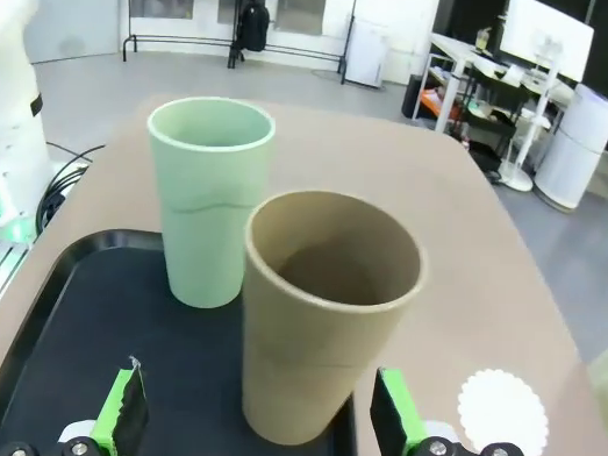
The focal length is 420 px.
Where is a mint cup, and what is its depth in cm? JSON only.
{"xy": [212, 202], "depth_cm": 27.0}
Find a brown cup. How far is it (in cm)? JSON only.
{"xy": [328, 312], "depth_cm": 15.9}
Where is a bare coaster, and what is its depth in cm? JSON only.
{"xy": [503, 413], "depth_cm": 29.8}
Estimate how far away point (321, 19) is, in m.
3.357
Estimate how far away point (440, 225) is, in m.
0.490
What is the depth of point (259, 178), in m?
0.278
